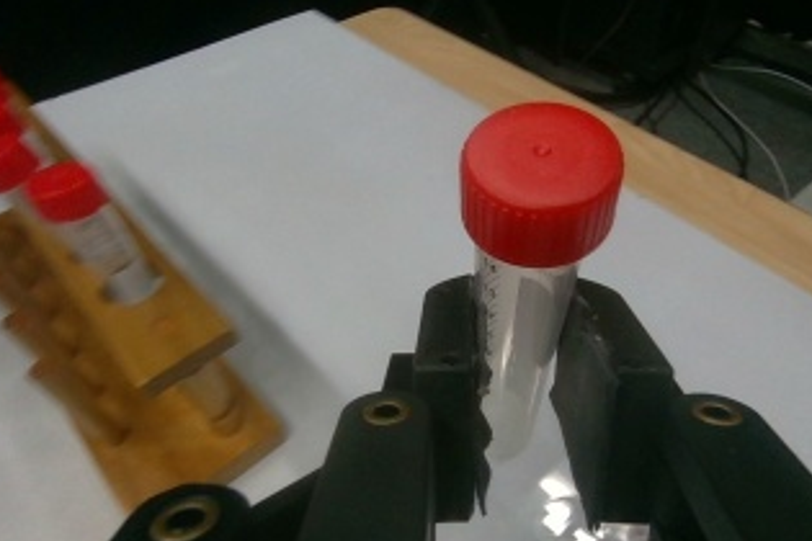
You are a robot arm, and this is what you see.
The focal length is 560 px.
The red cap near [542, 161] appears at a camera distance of 6 centimetres.
